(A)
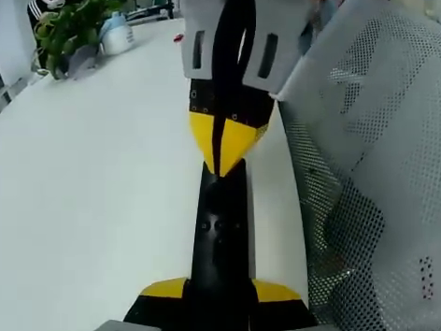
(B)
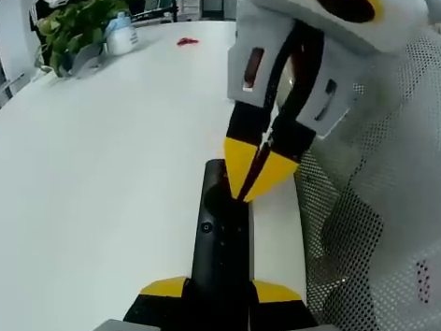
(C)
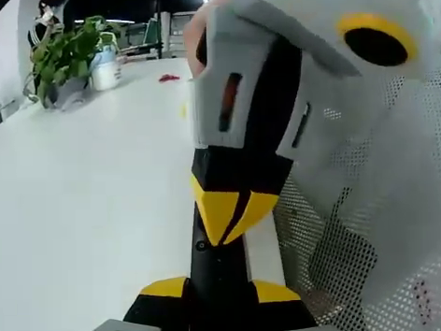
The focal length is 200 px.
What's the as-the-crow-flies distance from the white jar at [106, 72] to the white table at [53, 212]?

Approximately 53.6 cm.

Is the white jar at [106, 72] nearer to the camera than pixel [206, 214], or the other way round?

Pixel [206, 214].

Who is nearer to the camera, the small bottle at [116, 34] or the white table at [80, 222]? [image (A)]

The white table.

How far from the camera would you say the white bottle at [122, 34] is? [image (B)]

Approximately 46.8 cm.

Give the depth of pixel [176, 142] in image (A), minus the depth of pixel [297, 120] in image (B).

10.4 cm.

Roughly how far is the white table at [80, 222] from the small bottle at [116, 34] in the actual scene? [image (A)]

Approximately 59.4 cm.

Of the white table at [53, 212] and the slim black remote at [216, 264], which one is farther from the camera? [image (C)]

The white table.

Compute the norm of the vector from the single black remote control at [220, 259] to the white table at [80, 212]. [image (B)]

Approximately 14.0 cm.

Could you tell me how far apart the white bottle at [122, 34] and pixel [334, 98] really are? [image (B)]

Approximately 64.9 cm.

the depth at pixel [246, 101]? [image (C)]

Approximately 8.3 cm.

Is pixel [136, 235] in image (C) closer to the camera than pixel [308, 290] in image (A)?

Nope.

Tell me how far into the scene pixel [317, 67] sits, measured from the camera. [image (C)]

Approximately 8.5 cm.

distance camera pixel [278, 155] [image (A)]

Approximately 19.8 cm.

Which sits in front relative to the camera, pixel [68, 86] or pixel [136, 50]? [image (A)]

Pixel [68, 86].

